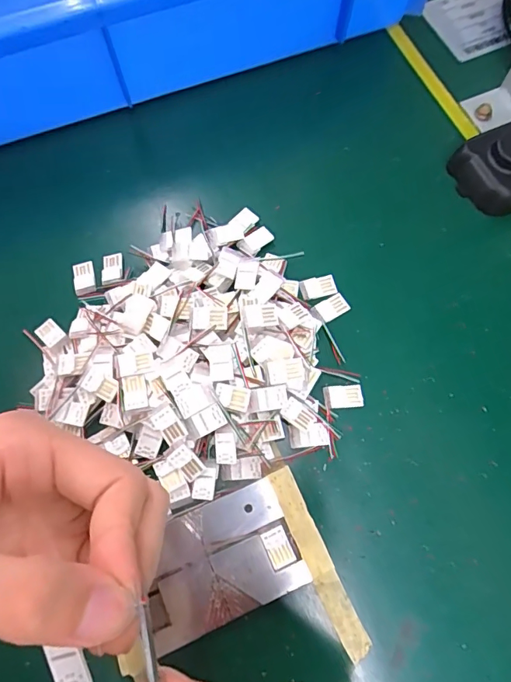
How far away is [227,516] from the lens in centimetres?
21.6

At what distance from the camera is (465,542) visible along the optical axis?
0.22 meters

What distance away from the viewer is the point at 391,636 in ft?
0.68

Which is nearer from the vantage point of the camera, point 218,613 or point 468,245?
point 218,613

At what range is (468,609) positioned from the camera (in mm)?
211

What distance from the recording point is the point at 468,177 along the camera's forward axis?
0.27 meters

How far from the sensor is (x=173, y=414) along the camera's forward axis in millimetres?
224

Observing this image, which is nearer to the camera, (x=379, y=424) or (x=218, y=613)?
(x=218, y=613)

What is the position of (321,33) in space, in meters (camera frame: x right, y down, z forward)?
(0.043, -0.200, 0.300)

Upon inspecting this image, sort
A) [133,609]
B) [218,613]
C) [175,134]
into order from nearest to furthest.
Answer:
[133,609] → [218,613] → [175,134]

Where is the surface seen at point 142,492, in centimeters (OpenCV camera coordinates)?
(-4.1, 5.5, 16.6)

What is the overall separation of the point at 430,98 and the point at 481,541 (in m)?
0.27

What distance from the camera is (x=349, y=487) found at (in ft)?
0.75

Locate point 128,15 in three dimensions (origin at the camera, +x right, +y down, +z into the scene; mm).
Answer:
(-65, -167, 237)

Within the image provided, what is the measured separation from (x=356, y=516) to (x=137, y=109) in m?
0.28

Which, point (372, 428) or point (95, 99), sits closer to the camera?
point (372, 428)

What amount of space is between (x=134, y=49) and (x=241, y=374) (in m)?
0.19

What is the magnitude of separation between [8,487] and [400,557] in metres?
0.17

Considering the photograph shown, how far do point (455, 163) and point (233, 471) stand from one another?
22.2 cm

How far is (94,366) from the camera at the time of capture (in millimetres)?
238

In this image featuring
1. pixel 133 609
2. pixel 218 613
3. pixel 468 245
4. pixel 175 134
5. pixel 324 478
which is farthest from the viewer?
pixel 175 134

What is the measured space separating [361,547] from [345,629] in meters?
0.04

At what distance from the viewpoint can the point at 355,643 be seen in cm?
20.7
